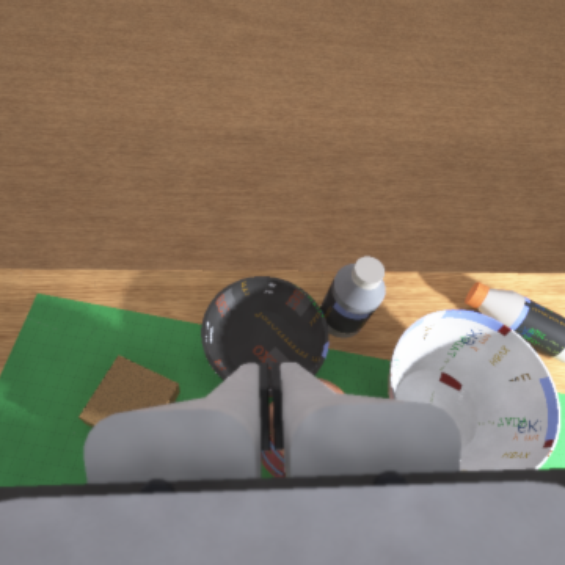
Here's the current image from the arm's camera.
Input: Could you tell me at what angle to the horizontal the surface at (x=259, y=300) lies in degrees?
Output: 41
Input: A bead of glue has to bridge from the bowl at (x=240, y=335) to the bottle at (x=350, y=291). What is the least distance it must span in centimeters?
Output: 0.8
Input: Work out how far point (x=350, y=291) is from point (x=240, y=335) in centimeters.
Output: 13.3
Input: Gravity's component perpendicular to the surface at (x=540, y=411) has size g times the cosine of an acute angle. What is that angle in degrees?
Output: 73
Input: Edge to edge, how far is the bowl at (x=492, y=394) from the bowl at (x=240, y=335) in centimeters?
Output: 6.5
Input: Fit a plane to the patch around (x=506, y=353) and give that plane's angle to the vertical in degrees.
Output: 19
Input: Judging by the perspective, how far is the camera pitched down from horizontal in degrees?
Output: 60
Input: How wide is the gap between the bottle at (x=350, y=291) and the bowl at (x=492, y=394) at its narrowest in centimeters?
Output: 3.8
